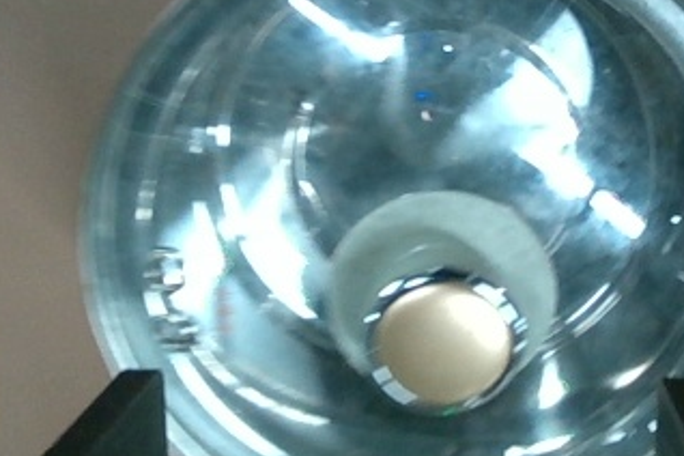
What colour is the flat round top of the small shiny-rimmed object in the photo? It is a beige or pale gold colour.
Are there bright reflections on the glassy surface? Yes, there are.
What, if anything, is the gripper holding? The gripper doesn't appear to be holding anything.
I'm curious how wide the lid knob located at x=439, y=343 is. My estimate is 3 centimeters.
